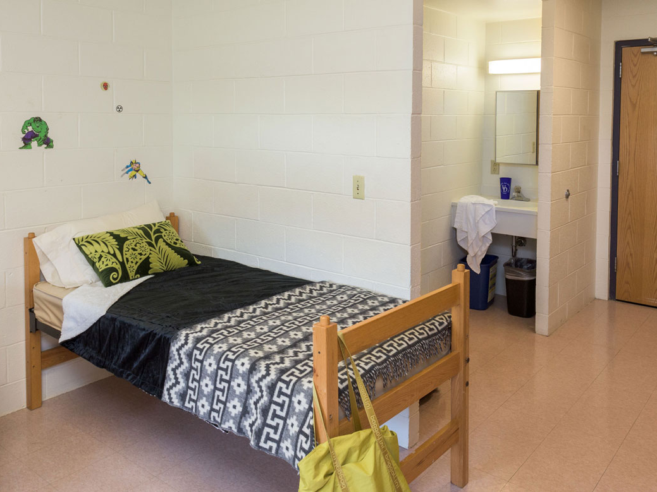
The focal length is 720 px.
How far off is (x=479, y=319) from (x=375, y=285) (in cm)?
191

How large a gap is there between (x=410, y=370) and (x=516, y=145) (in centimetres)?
309

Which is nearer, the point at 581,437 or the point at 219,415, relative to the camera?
the point at 219,415

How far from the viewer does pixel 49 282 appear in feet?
11.4

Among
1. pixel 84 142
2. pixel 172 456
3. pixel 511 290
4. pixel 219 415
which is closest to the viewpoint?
pixel 219 415

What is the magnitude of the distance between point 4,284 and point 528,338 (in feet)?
10.00

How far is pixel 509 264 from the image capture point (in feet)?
16.7

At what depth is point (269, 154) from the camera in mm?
3648

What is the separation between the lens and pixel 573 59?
4583 millimetres

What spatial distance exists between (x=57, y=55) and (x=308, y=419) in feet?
7.62

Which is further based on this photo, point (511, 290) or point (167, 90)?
point (511, 290)

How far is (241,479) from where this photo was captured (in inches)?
112

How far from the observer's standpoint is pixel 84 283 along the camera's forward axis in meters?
3.39

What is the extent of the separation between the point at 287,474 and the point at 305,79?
1.79 meters

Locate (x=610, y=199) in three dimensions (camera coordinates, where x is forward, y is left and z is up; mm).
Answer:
(5271, -2085, 341)

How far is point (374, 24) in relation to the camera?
10.2 ft

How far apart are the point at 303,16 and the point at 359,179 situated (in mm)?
824

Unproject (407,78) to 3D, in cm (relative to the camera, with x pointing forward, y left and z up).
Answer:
(303, -33, 71)

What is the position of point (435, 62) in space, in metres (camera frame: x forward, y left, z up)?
(4.70, -0.70, 1.21)

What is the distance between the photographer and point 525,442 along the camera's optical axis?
3120 millimetres

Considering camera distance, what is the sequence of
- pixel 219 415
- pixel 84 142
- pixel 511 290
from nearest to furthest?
pixel 219 415, pixel 84 142, pixel 511 290

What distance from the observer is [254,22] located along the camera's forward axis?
360 centimetres

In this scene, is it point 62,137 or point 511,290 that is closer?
point 62,137
